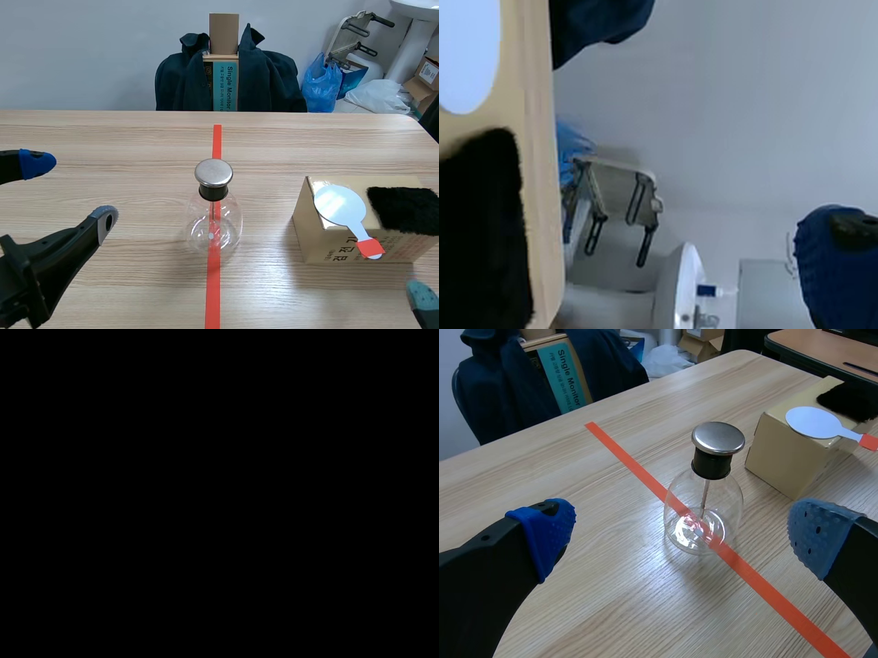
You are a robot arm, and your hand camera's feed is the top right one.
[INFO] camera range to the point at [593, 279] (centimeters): 269
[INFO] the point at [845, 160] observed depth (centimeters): 211
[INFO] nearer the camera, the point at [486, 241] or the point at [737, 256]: point at [486, 241]
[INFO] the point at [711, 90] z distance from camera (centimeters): 185
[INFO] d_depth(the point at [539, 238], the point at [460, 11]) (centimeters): 38
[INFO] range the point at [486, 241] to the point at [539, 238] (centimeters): 38
